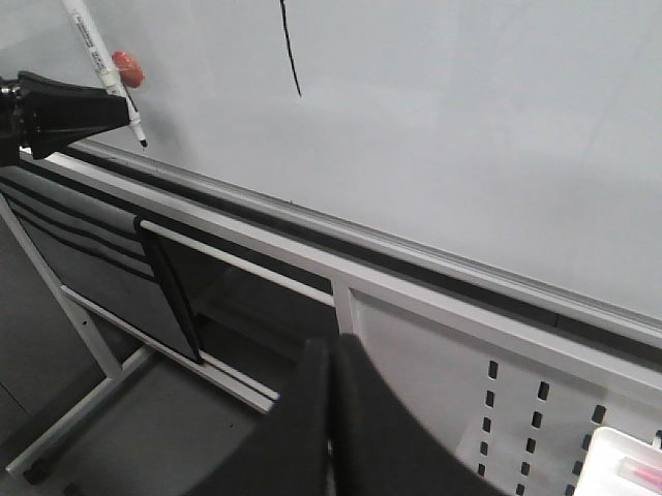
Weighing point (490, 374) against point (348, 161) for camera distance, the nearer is point (348, 161).
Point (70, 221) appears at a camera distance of 29.2 in.
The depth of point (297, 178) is 15.8 in.
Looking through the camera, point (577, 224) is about 11.3 in away.
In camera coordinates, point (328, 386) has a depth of 3.6 in.
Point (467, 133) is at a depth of 11.5 in.
